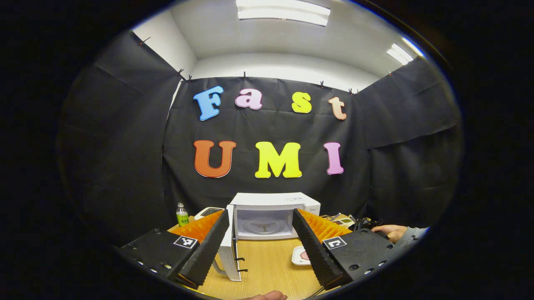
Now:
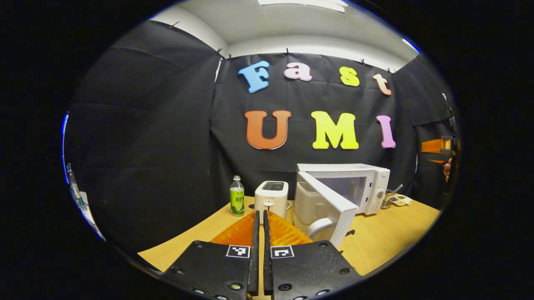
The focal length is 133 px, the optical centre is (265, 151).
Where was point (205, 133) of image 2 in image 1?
[158, 158]
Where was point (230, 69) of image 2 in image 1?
[187, 93]
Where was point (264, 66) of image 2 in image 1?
[218, 92]
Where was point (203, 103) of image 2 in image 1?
[158, 130]
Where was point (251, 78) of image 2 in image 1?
[204, 104]
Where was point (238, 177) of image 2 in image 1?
[181, 204]
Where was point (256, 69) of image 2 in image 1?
[210, 95]
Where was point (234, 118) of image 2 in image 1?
[185, 146]
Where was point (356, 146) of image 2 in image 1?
[299, 174]
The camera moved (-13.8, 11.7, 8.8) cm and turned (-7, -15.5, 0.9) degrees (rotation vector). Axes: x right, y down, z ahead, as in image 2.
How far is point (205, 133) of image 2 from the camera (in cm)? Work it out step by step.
Same point in image 1: (158, 158)
Lens distortion: too large to triangulate
Estimated depth ≈ 87.4 cm
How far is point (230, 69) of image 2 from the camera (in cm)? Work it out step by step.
Same point in image 1: (187, 93)
Lens distortion: too large to triangulate
Estimated depth ≈ 95.4 cm
